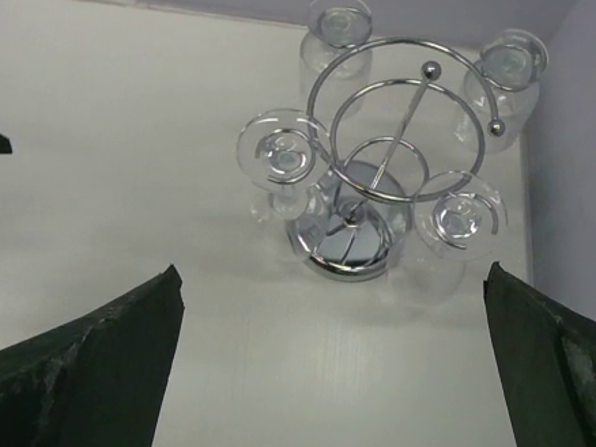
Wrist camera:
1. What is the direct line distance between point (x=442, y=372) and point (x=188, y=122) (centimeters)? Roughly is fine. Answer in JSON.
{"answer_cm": 42}
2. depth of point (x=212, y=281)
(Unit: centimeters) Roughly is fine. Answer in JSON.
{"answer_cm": 61}
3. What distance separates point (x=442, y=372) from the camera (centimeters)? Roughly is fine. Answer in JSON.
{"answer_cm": 59}
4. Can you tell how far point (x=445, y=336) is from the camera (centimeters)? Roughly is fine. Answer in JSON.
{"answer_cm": 60}
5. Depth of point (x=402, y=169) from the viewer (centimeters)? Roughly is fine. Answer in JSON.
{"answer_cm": 66}
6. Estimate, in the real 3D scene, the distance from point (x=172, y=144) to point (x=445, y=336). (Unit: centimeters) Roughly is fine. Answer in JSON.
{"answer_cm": 40}
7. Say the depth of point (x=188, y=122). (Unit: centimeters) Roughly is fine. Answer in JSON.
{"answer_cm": 67}
